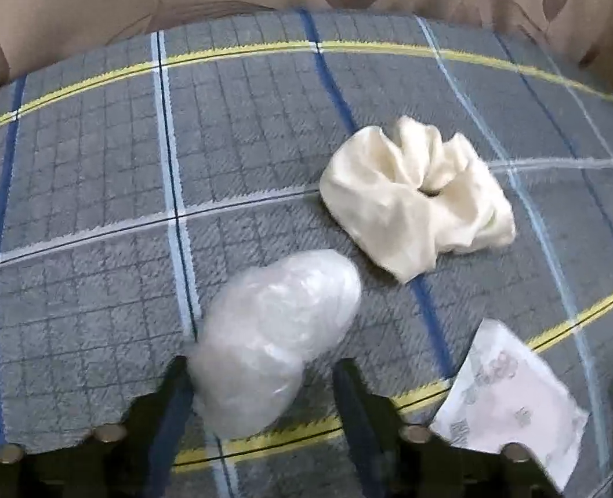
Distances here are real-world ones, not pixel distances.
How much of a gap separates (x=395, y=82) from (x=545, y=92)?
184mm

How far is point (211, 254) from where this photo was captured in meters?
0.151

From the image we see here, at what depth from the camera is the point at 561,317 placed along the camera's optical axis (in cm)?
16.5

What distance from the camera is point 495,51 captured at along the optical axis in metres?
0.263

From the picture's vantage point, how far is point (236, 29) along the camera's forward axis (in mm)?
204

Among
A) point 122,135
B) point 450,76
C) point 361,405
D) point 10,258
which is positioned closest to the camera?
point 361,405

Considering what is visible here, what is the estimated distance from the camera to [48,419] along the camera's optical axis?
4.24 inches

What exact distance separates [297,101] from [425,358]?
152 millimetres

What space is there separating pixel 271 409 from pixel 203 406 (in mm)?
23

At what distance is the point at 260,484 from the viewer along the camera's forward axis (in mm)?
114

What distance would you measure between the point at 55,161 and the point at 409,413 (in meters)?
0.218

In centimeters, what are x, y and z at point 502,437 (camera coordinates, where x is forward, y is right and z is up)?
(11.8, 8.5, -7.7)

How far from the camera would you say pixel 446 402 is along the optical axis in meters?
0.133

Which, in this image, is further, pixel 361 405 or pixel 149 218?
pixel 149 218

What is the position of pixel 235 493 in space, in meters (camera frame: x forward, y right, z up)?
(0.111, -0.024, -0.093)

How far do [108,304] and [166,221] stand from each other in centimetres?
4.6

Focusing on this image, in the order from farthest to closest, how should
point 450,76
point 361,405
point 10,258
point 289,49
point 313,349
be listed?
point 450,76, point 289,49, point 10,258, point 313,349, point 361,405

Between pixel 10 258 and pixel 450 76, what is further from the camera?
pixel 450 76

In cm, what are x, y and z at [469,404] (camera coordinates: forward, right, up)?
(13.0, 7.1, -6.4)

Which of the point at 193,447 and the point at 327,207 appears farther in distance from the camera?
the point at 327,207

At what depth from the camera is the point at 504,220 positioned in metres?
0.148

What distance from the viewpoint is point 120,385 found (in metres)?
0.121

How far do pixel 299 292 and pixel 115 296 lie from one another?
0.279 ft
